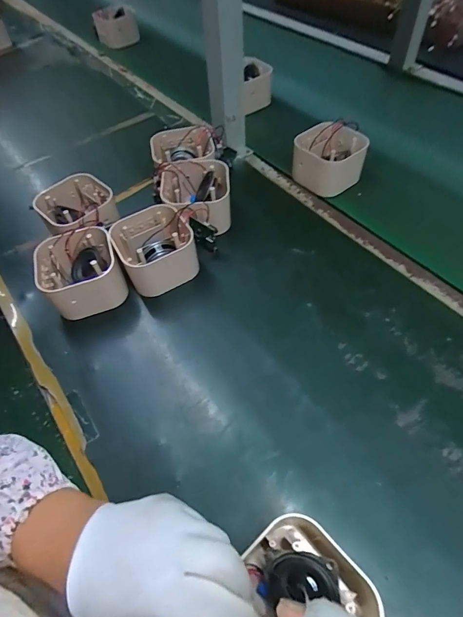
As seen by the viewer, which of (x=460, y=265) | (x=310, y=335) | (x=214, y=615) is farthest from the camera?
(x=460, y=265)

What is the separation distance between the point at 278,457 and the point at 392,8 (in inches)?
38.83

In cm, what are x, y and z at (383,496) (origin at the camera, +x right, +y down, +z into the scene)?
(13.1, 16.3, 32.8)

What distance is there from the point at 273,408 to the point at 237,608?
182 millimetres

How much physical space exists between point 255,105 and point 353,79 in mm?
315

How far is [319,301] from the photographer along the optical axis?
17.55 inches

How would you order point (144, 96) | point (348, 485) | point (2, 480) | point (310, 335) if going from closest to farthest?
point (2, 480), point (348, 485), point (310, 335), point (144, 96)

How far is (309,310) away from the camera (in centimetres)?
44.0

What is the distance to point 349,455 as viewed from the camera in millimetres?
349

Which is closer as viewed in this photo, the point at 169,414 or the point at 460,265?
the point at 169,414

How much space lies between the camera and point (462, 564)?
0.972ft

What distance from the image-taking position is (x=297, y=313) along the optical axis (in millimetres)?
440

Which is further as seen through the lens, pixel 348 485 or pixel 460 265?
pixel 460 265

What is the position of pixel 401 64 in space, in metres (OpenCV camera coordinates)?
(0.346, -0.495, 0.770)

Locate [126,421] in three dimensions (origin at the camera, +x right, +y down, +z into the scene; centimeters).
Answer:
(-10.5, 11.4, 38.0)

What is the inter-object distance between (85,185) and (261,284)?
0.285 m

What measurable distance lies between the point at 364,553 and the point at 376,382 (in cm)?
15.2

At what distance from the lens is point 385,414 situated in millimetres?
367

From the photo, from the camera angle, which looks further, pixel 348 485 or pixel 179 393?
pixel 179 393

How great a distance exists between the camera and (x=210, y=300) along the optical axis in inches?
18.74

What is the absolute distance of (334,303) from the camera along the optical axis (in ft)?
1.453

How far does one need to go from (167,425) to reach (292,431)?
122 mm

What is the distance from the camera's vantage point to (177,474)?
1.155ft
